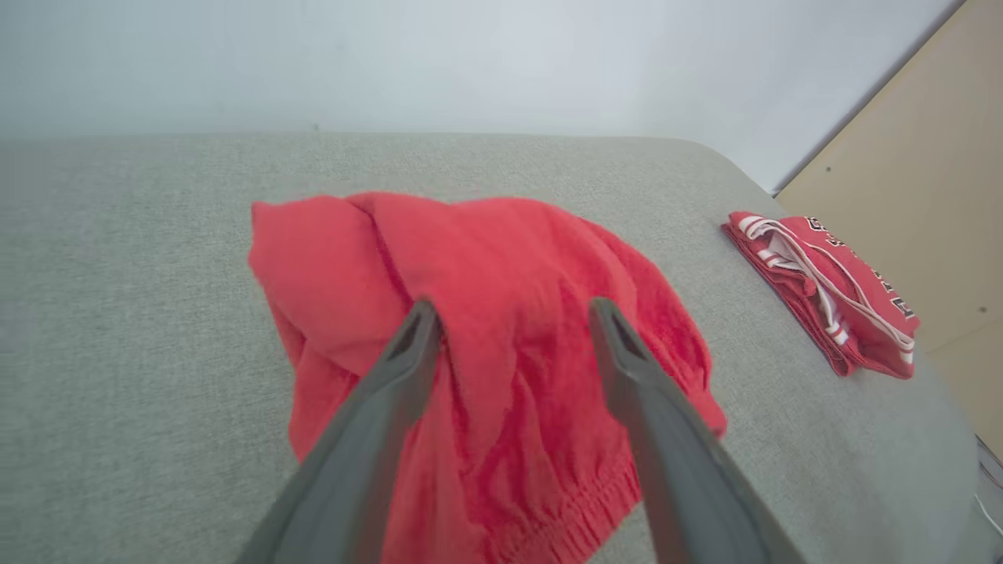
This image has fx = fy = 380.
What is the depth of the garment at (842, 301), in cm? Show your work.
True span ≈ 15.6 cm
Edges: (778, 220), (903, 378)
Span in pixels = √((903 - 778)² + (378 - 220)²) = 201 px
Depth = focal length · true span / span in pixels = 380 · 15.6 / 201 = 29.5 cm
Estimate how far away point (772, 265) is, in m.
0.33
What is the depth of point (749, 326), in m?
0.29
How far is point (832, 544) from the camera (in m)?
0.21
